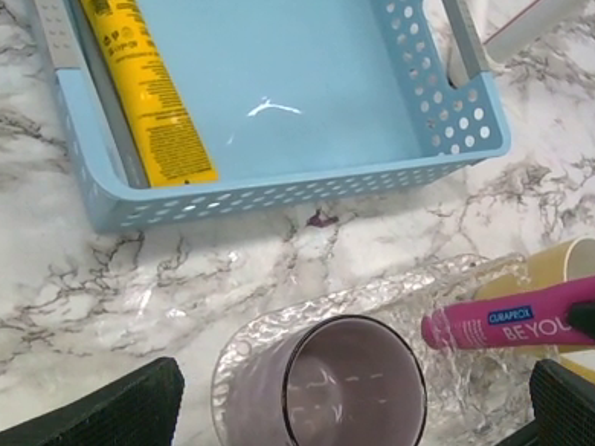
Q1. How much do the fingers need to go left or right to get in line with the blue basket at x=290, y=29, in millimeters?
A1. Left 62 mm.

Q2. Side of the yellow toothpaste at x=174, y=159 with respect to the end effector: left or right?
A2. Left.

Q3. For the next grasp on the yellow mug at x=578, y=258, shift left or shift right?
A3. Right.

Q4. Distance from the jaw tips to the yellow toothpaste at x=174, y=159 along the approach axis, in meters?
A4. 0.215 m.

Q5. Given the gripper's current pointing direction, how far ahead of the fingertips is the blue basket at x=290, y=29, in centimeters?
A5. 36.4 cm.

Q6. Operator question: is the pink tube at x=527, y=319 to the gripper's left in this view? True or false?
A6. False.

